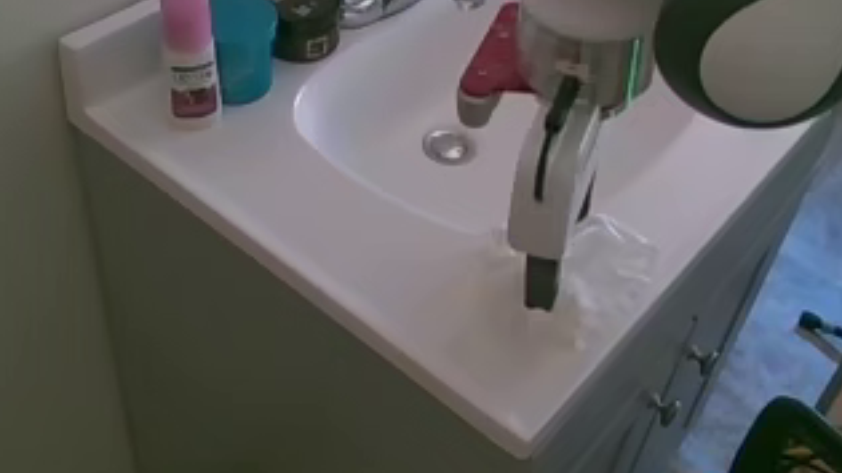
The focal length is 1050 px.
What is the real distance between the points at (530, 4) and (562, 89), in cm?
5.4
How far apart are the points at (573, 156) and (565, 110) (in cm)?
2.7
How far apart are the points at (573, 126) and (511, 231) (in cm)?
7.3
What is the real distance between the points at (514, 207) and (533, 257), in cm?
9.1
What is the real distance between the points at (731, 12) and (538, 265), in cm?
27.3
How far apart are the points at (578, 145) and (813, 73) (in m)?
0.156
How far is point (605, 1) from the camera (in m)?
0.582
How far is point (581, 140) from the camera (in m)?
0.607
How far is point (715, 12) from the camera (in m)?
0.488
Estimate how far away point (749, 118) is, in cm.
51.0
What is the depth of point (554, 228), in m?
0.615
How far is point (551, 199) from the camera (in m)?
0.605
